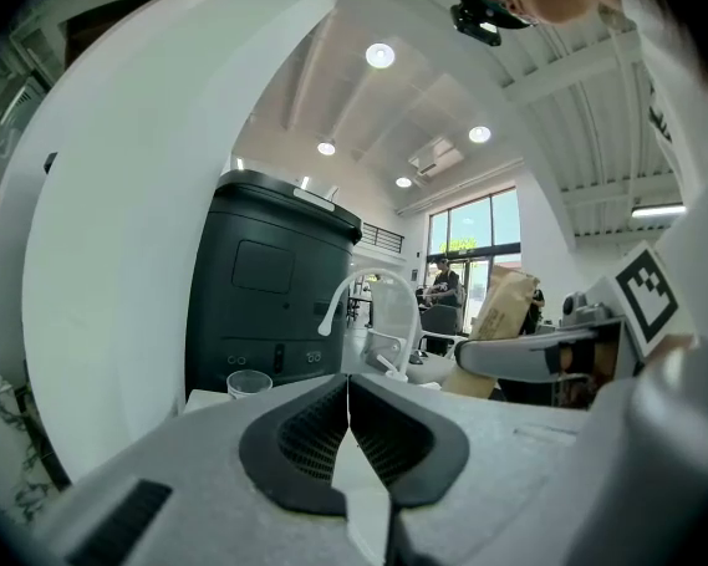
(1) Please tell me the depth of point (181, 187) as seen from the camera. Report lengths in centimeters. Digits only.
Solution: 20.2
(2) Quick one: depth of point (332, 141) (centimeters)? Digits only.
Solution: 481.5
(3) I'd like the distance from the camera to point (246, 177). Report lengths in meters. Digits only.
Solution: 0.381
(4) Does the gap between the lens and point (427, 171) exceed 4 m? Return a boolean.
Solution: True
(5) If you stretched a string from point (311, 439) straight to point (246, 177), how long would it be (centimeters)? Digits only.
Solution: 51.2
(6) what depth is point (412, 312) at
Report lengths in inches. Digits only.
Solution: 17.3
